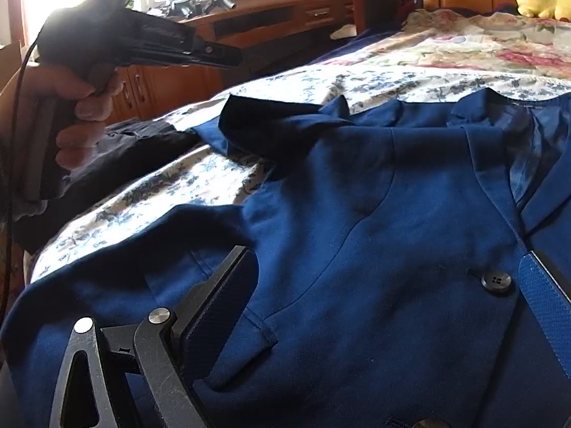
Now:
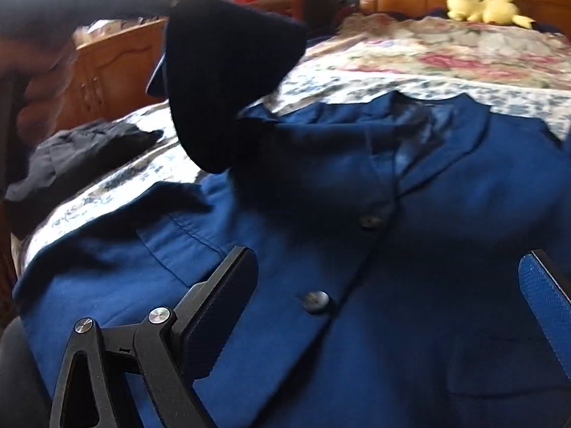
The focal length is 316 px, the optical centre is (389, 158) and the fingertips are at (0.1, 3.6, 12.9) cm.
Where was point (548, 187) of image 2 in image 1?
out of view
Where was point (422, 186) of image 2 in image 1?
[553, 218]
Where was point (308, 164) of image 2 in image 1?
[390, 181]
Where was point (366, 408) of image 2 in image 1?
out of view
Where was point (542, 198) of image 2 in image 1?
out of view
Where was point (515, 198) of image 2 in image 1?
out of view
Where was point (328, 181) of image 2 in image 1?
[423, 210]
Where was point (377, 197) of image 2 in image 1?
[498, 236]
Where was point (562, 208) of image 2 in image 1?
out of view
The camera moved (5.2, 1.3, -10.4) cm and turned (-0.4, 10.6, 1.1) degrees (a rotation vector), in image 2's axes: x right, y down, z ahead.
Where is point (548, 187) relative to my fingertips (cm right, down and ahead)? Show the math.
Match in image 1: out of view, so can't triangulate
Depth ~ 30.1 cm
Right of the camera ~ 16.8 cm
Down from the camera ~ 3.1 cm
Offset = (right, down, depth) - fingertips = (16.8, 3.1, 30.1) - (0.1, 3.6, 12.9) = (16.7, -0.5, 17.2) cm
If I closed now, would that point be between the fingertips? no
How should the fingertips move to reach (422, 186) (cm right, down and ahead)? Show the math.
Match in image 1: (553, 218)
Lens distortion: too large to triangulate
Depth ~ 35.3 cm
Right of the camera = (x - centre x) * depth / focal length = (422 - 389) * 35.3 / 316 = 3.7 cm
Down from the camera = (y - centre y) * depth / focal length = (186 - 158) * 35.3 / 316 = 3.1 cm
Offset = (right, down, depth) - fingertips = (3.7, 3.1, 35.3) - (0.1, 3.6, 12.9) = (3.6, -0.5, 22.4) cm
If I closed now, would that point be between the fingertips? no
